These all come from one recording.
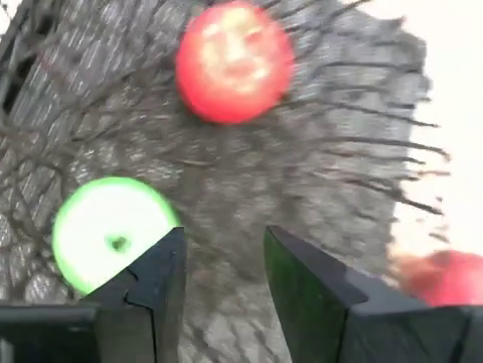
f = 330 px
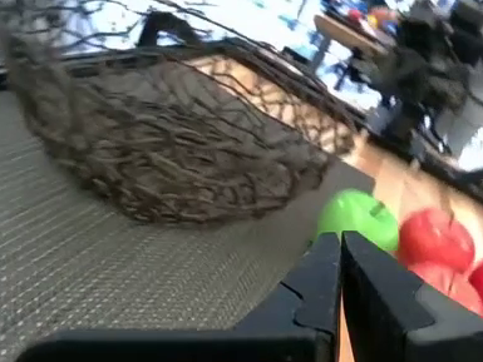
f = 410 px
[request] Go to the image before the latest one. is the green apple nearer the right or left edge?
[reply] left
